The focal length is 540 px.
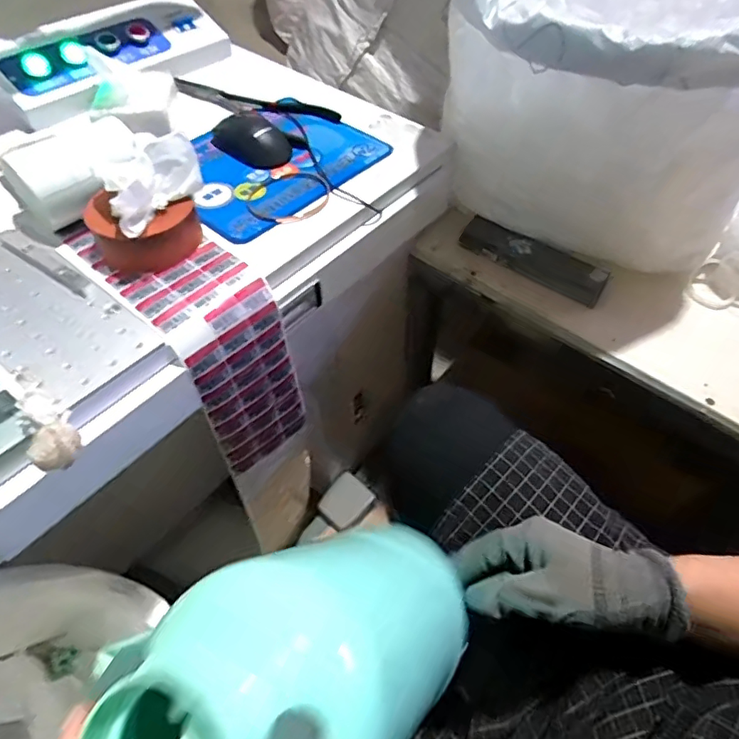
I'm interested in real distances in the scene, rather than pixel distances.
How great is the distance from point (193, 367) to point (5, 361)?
14.1cm

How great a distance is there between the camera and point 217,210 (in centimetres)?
58.1

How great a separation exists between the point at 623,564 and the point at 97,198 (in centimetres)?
55.7

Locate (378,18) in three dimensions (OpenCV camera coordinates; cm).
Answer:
(1.5, -59.9, 86.9)

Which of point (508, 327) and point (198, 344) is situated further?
point (508, 327)

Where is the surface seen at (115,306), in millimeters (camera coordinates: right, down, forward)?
(-223, -58, 496)

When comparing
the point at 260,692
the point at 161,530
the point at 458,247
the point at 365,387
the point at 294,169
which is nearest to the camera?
the point at 260,692

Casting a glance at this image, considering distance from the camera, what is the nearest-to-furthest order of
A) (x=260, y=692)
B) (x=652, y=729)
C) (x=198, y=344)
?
(x=260, y=692) → (x=652, y=729) → (x=198, y=344)

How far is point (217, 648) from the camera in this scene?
242 mm

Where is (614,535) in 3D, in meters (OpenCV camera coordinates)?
(0.211, 0.142, 0.465)

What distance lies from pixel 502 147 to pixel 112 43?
541mm

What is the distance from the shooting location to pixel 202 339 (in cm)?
49.8

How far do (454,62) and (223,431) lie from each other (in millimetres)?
468

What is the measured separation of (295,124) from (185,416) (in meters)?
0.40

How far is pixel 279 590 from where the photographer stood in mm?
289

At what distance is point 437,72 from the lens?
86.4 cm

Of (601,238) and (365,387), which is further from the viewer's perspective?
(365,387)

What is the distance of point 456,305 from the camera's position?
2.363ft

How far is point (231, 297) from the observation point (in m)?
0.52

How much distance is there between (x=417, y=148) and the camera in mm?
674

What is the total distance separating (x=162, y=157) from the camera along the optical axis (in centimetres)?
50.3

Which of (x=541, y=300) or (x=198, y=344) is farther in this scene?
(x=541, y=300)

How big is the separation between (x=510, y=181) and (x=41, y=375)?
50.7cm
